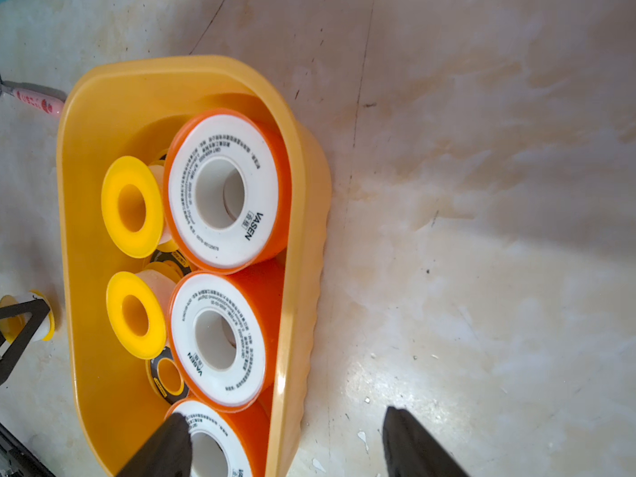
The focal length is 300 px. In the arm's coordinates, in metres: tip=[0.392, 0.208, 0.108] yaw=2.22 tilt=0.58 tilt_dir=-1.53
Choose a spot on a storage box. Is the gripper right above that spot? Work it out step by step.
Storage box: at (72, 239)
Spot straight below the gripper: (366, 330)
Error right in the image ~ -0.175 m
Error up in the image ~ 0.045 m
Image right, in the arm's axes = (cos(yaw), sin(yaw)) = (cos(2.22), sin(2.22)) = (-0.605, 0.797)
Image up, in the arm's axes = (-sin(yaw), cos(yaw)) = (-0.797, -0.605)
Move = error right * image right + error up * image up = -0.175 * (-0.605, 0.797) + 0.045 * (-0.797, -0.605) = (0.070, -0.167) m
Target = tip + move = (0.392, 0.208) + (0.070, -0.167) = (0.462, 0.041) m
Distance to move = sqrt(0.070**2 + (-0.167)**2) = 0.181 m
Lined up (within 0.02 m)? 0.181 >= 0.02, so no
